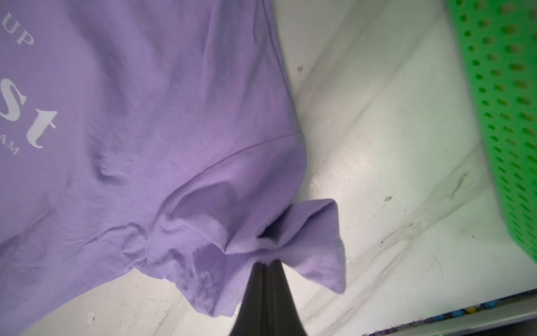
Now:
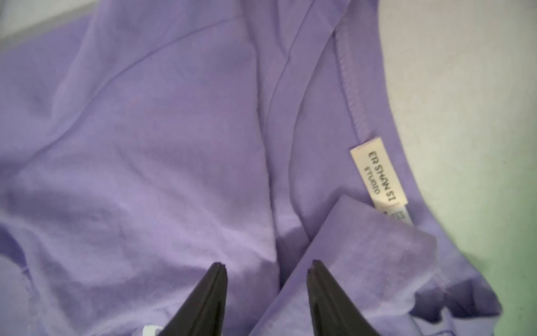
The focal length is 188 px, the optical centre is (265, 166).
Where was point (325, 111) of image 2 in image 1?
out of view
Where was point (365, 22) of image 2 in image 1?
out of view
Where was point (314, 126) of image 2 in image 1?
out of view
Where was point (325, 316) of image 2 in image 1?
on the gripper
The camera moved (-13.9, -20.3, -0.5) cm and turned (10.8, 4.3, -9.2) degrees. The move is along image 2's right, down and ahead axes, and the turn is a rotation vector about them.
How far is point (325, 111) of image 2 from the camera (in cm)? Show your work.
Match in image 1: out of view, so can't triangulate
Depth ≈ 10.9 cm
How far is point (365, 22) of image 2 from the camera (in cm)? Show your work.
Match in image 1: out of view, so can't triangulate
Depth ≈ 10.0 cm
